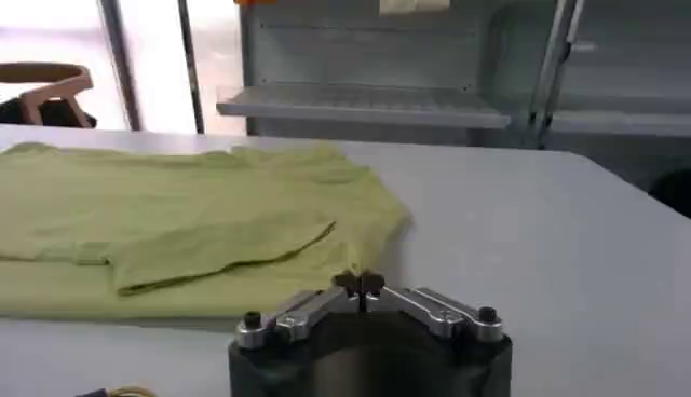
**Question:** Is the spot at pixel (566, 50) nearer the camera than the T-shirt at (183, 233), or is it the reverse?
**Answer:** The T-shirt at (183, 233)

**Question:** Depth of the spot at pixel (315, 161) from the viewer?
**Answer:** 472 mm

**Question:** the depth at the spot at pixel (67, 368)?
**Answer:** 191 mm

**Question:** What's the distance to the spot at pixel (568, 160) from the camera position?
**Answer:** 538 mm

